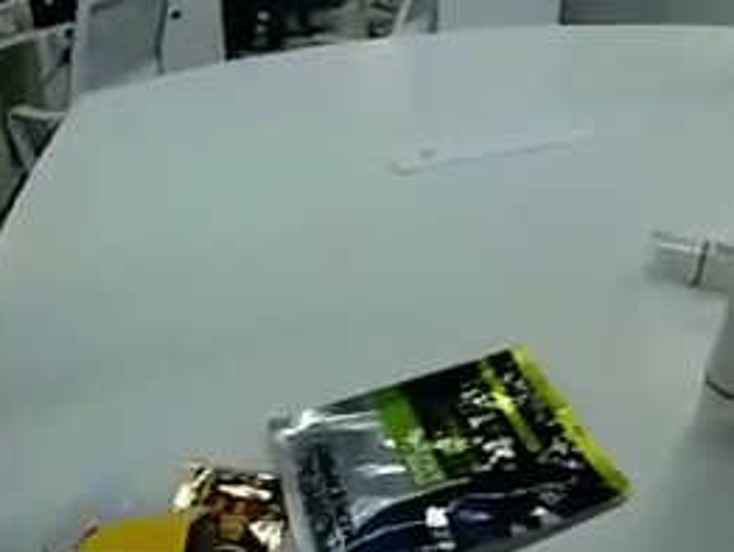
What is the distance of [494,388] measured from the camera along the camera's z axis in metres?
0.331

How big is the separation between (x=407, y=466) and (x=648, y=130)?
0.543 meters

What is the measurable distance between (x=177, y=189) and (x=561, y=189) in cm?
39.4

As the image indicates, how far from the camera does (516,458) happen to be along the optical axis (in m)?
0.288

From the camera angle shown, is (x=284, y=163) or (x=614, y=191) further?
(x=284, y=163)

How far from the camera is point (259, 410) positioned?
34.3 cm

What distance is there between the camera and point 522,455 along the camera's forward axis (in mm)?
288

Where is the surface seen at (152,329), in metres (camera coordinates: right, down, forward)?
(-0.161, 0.039, 0.417)

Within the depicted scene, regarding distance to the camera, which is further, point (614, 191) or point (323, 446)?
point (614, 191)

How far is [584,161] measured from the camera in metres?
0.574

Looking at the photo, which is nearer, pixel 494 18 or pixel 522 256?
pixel 522 256

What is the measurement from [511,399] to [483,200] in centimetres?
24.5

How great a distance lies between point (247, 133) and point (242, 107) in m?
0.114

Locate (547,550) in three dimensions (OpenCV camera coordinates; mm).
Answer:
(74, 127, 243)

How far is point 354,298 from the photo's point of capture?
42.2cm

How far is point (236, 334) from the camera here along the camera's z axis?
401 mm

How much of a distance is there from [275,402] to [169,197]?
32.4cm

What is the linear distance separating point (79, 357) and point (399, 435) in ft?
0.810

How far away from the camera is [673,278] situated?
1.293ft

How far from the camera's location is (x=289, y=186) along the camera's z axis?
58.0 centimetres

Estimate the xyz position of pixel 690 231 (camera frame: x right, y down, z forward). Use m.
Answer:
(0.269, -0.037, 0.445)

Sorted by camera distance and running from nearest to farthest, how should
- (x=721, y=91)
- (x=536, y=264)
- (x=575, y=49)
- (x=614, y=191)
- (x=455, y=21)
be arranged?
(x=536, y=264) < (x=614, y=191) < (x=721, y=91) < (x=575, y=49) < (x=455, y=21)

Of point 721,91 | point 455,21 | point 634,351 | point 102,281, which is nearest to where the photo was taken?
point 634,351
